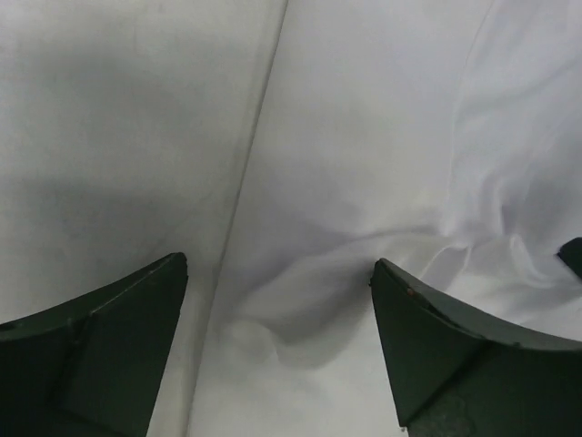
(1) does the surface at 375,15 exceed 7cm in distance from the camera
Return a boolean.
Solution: True
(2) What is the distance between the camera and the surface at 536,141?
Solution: Around 25.4cm.
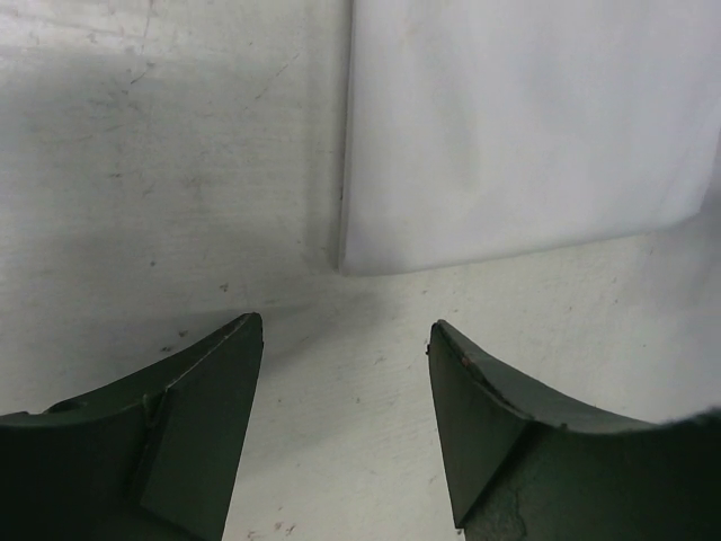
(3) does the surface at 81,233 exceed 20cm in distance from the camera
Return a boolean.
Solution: False
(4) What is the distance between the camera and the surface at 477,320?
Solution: Around 21.1cm.
